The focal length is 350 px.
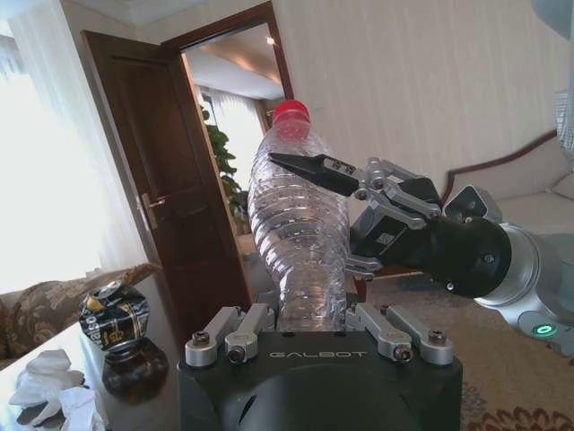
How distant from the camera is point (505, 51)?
216.6cm

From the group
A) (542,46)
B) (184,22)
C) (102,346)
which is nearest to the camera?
(102,346)

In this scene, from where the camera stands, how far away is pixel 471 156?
237.8 centimetres

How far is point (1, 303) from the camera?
4.769 feet

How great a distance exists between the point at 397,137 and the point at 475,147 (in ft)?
1.68

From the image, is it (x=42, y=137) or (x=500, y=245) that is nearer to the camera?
(x=500, y=245)

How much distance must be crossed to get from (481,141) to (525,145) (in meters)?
0.26

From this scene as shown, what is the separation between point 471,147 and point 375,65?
85.2 cm

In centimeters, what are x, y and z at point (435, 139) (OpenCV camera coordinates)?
(100.0, -54.5, 241.1)

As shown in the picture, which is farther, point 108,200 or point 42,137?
point 42,137

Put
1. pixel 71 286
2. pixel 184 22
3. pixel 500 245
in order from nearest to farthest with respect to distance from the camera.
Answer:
pixel 500 245 → pixel 71 286 → pixel 184 22

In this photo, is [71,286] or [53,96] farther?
[53,96]

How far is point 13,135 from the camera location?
8.405 ft

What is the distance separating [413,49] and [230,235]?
6.395 feet

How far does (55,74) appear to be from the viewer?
217.4cm

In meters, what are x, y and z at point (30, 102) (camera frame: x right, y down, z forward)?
(-2.011, -0.907, 2.731)

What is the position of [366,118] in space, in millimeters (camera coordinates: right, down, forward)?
(544, -713, 2488)

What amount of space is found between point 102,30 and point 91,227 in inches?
51.91

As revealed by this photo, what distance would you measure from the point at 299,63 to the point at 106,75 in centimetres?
125.9

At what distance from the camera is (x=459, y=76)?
7.455 feet

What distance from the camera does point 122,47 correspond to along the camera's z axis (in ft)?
7.31

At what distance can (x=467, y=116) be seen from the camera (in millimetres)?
2321

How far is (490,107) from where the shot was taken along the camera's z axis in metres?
2.27
